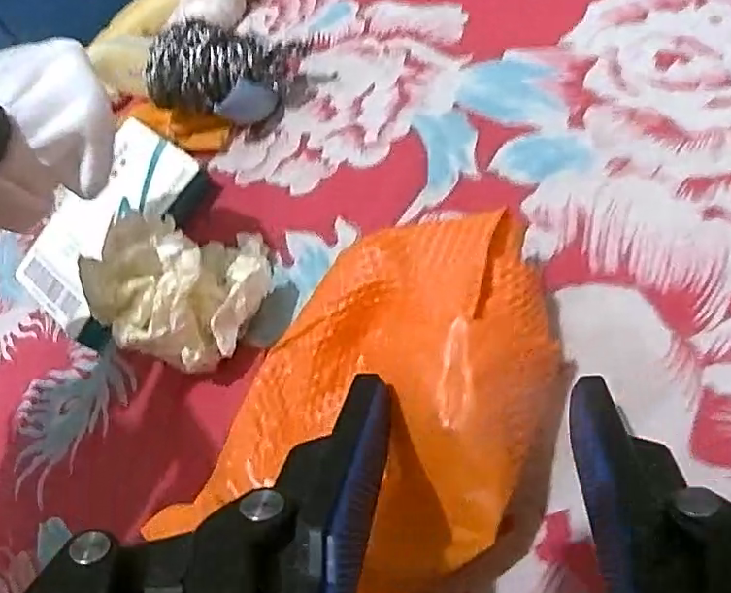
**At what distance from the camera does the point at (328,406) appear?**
13.9 centimeters

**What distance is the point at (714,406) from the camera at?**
11.9 centimeters

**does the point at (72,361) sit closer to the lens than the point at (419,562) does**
no

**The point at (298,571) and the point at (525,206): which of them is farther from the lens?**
the point at (525,206)

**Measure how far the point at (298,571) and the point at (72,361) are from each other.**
20.3 centimeters

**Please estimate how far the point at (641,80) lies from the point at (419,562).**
16.4 centimeters

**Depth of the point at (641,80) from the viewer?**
17.5 centimeters

